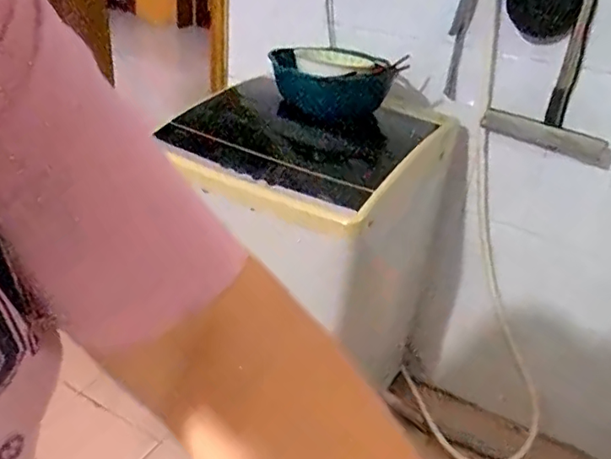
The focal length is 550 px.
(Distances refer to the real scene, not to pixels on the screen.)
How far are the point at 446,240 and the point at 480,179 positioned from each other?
17.0cm

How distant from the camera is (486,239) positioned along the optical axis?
4.402 ft

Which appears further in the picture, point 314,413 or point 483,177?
point 483,177

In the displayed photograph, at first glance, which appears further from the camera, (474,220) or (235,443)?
(474,220)

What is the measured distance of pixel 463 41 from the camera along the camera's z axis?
45.63 inches

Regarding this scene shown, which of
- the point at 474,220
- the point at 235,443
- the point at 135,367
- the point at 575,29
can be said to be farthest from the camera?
the point at 474,220

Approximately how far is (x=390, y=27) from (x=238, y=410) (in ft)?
3.759

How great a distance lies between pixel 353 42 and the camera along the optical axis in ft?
4.175

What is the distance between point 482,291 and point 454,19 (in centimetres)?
64.0

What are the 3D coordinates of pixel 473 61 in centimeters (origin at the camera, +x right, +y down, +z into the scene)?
(35.2, -35.2, 115.9)

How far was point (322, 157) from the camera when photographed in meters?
1.120

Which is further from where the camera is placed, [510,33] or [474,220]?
[474,220]

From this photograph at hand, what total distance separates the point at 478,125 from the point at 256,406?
1.063 metres

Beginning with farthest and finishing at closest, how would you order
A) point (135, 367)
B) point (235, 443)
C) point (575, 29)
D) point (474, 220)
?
point (474, 220)
point (575, 29)
point (135, 367)
point (235, 443)

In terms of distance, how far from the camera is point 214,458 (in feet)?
0.774

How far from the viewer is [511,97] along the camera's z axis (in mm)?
1207

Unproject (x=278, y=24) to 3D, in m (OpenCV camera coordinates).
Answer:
(-0.068, -0.506, 1.371)

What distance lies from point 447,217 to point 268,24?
0.649 meters

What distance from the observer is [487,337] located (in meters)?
1.368

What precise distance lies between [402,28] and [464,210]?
0.436 m

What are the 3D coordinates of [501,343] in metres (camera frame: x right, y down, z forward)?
(0.481, 0.281, 1.361)

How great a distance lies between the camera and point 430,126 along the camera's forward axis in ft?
3.975

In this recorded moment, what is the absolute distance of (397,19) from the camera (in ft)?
4.009
